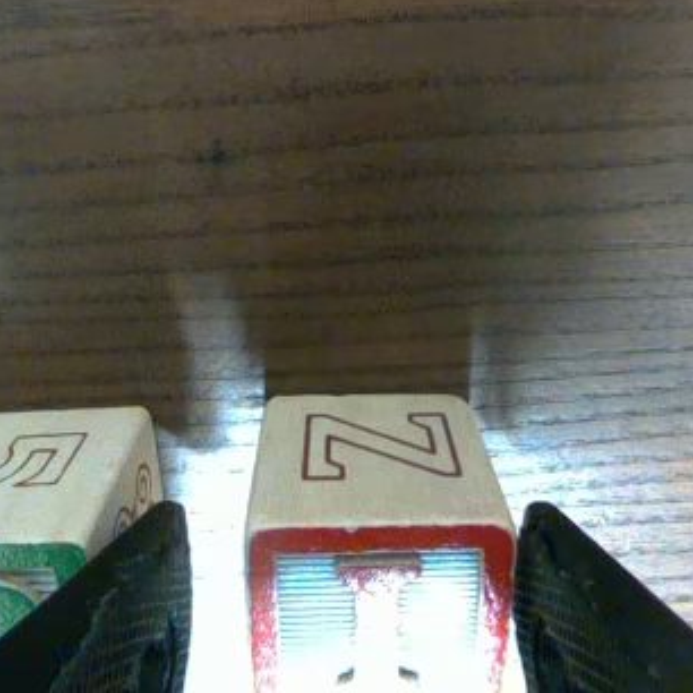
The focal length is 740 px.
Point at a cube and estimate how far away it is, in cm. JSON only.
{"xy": [381, 533], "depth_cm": 8.4}
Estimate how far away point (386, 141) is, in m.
0.095
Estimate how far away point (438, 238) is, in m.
0.099
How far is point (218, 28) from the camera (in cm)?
9.0
